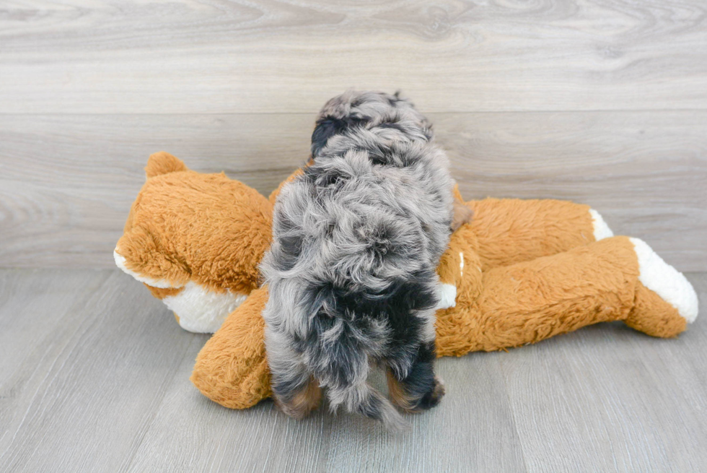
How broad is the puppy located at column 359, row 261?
14 centimeters.
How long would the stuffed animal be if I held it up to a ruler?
58 centimeters.
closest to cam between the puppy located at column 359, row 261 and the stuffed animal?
The puppy.
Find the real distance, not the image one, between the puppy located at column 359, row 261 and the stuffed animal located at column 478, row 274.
19 centimeters.
